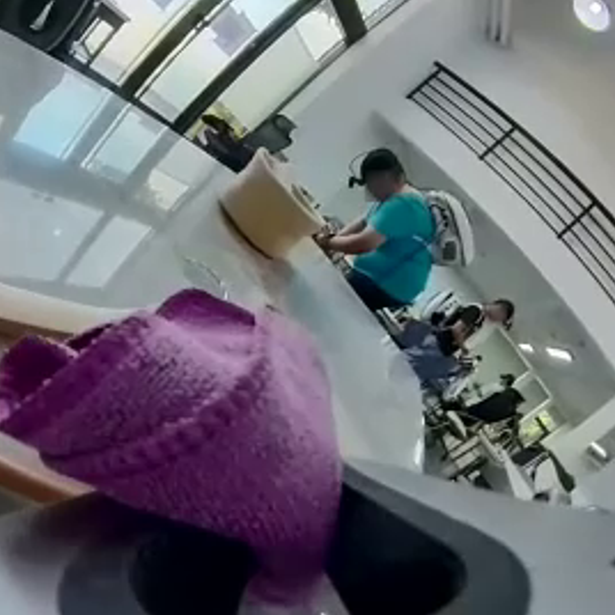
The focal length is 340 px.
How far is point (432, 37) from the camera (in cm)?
411.0
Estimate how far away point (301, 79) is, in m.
4.10
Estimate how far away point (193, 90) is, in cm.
341.8
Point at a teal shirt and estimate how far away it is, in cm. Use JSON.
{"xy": [400, 267], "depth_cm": 181.0}
